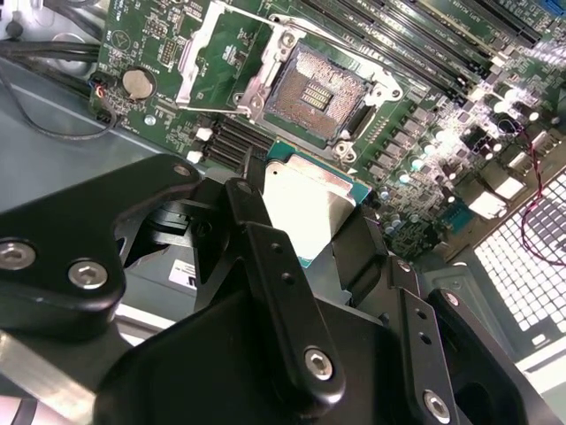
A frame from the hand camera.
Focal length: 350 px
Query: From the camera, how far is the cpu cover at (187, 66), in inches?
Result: 7.3
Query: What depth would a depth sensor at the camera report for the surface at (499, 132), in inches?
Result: 9.9
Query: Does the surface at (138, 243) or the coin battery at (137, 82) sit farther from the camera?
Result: coin battery at (137, 82)
